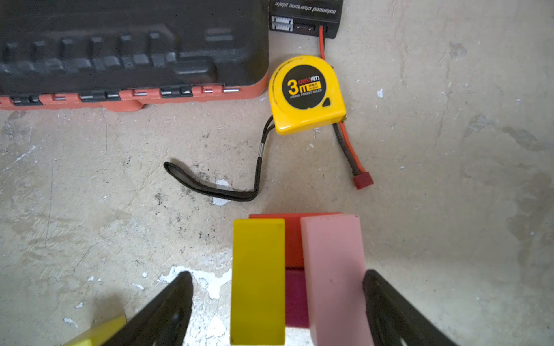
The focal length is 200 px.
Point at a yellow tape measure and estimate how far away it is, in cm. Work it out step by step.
Pixel: (306, 101)
Opposite edges: (269, 101), (338, 84)
Size in the image = sqrt((338 - 269)^2 + (101 - 84)^2) = 71 px
Actual size: about 5.6 cm
Distance = focal length * actual size / size in the image = 200 * 5.6 / 71 = 15.8 cm
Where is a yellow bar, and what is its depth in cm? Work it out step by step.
Pixel: (258, 237)
Opposite edges: (231, 281), (284, 281)
Size in the image = 284 - 231 = 53 px
Actual size: about 2.8 cm
Distance = focal length * actual size / size in the image = 200 * 2.8 / 53 = 10.6 cm
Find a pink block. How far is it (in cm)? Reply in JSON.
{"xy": [331, 233], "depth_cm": 10.3}
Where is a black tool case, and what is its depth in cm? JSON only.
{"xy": [93, 48], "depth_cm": 13.2}
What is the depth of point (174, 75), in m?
0.14
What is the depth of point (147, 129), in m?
0.18
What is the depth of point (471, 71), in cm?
18.1
